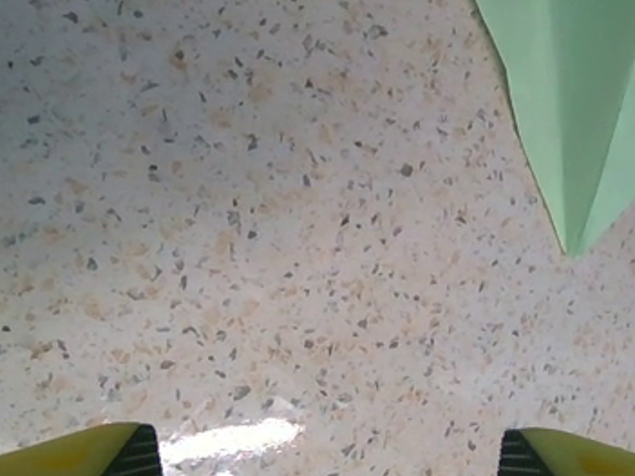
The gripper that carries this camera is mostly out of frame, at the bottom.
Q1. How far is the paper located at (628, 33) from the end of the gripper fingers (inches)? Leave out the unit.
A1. 7.6

